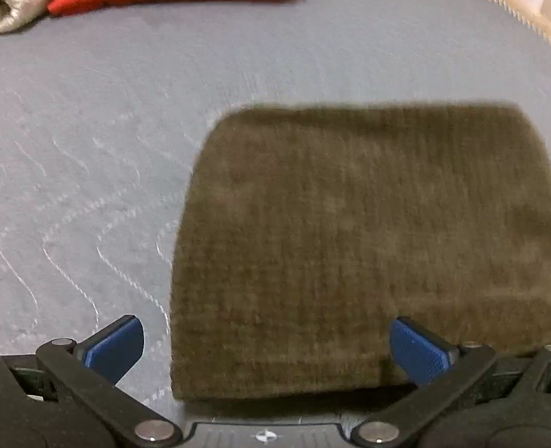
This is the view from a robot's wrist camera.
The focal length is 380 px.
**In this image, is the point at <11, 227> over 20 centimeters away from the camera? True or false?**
true

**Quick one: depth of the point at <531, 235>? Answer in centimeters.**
23.1 centimeters

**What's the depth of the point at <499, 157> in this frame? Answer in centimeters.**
26.1 centimeters

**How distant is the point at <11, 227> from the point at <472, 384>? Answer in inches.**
12.4 inches

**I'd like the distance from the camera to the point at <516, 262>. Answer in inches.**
8.5 inches

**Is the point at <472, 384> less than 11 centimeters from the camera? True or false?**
true

